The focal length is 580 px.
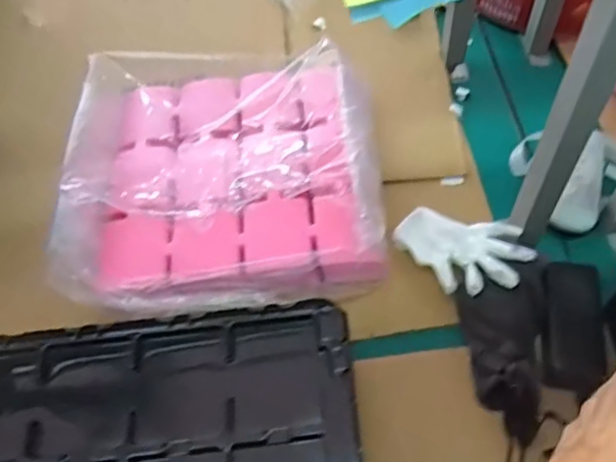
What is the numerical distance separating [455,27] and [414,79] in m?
0.088

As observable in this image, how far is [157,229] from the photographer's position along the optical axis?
707mm

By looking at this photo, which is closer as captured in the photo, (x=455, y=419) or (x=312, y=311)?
(x=312, y=311)

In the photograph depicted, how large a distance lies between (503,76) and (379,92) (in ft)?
0.634

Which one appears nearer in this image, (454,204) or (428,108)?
(454,204)

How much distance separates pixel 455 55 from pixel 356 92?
20.2 cm

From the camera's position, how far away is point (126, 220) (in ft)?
2.238

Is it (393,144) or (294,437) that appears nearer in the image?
(294,437)

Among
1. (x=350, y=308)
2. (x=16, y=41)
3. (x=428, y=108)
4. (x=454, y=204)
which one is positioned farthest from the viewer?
(x=16, y=41)

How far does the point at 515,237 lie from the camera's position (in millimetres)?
625

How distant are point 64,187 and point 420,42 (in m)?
0.528

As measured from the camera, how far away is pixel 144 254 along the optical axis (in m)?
0.695

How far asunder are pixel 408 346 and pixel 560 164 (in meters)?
0.249

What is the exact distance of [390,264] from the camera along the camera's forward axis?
0.663 meters

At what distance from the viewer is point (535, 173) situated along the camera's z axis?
1.828 feet

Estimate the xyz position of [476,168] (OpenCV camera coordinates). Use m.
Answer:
(0.217, -0.081, 0.739)

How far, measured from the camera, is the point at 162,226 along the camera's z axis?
71.1cm

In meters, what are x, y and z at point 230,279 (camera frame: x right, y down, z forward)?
(-0.081, 0.052, 0.631)

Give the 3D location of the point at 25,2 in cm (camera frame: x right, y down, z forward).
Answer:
(-44.0, -35.7, 96.3)

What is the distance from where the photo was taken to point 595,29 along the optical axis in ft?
1.353

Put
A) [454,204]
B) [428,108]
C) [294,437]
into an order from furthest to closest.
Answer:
1. [428,108]
2. [454,204]
3. [294,437]

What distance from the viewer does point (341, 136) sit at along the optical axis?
2.113 feet

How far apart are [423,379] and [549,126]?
0.298 m
